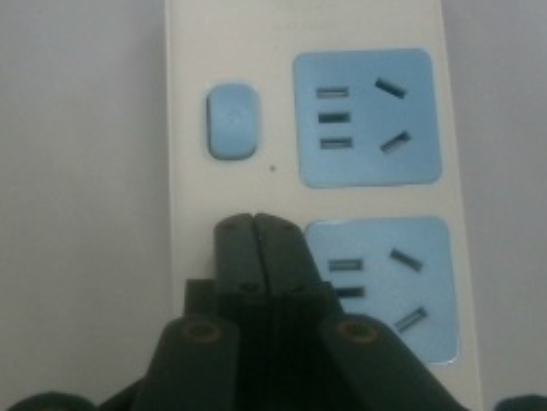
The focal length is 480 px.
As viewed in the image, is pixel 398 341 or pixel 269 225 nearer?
pixel 398 341

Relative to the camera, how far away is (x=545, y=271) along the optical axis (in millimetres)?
153

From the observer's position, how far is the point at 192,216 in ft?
0.373

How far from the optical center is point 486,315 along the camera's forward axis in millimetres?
149

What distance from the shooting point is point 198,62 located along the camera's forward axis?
11.9cm

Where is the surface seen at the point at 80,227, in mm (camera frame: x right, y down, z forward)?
(-58, 7, 138)

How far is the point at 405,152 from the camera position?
0.121m

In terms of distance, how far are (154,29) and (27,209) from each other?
69 mm

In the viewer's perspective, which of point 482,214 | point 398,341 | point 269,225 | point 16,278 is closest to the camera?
point 398,341

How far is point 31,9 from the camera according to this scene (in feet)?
0.479

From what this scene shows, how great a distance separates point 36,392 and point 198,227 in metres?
0.072

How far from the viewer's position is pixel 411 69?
0.125 metres

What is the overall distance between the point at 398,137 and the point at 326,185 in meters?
0.022

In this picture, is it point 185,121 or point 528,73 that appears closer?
point 185,121

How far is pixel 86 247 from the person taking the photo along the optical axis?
0.137 m

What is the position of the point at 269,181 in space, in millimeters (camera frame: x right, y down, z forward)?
(-1, -6, 117)

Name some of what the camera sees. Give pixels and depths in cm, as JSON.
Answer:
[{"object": "power strip", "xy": [306, 168], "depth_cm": 11.8}, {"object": "rounded blue switch", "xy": [236, 124], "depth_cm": 11.7}]
